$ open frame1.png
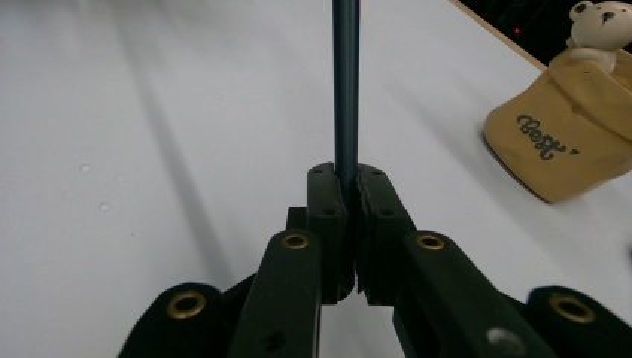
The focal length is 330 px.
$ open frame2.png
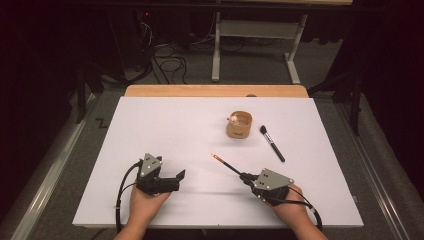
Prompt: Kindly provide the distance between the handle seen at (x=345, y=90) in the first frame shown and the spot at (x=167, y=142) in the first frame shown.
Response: About 0.111 m.

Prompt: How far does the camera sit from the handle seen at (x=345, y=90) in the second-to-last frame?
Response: About 0.082 m.

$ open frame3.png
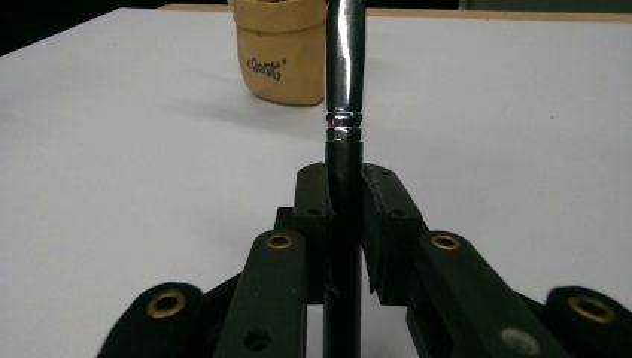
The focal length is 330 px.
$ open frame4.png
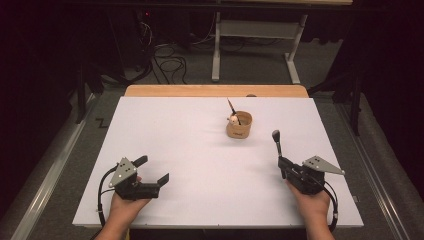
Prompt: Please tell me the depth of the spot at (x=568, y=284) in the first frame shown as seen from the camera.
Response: About 0.175 m.

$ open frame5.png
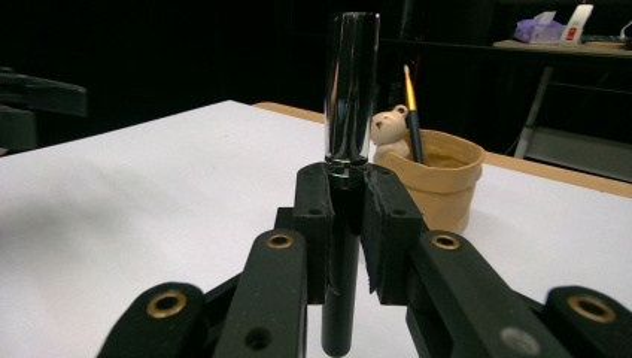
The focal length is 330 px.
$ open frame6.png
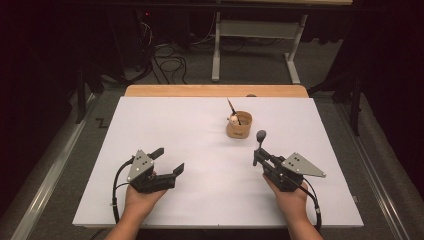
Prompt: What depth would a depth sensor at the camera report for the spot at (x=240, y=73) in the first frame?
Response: About 0.208 m.

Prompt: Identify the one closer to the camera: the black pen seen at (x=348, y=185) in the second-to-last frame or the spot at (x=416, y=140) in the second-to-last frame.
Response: The black pen seen at (x=348, y=185) in the second-to-last frame.

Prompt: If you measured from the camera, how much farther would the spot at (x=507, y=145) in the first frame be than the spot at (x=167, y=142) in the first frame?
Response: About 0.057 m.

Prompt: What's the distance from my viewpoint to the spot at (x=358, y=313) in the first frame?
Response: About 0.132 m.

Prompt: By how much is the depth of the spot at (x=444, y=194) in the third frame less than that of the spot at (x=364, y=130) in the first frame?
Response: 0.038 m.

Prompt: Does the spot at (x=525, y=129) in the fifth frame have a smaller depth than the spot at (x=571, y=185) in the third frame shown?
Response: No.

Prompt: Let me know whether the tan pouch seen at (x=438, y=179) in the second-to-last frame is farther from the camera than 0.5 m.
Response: No.

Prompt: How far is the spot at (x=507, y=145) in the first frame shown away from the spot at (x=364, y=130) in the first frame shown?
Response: About 0.098 m.

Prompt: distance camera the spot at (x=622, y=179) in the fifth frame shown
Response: About 1.334 m.

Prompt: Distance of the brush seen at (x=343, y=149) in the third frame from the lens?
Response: About 0.085 m.

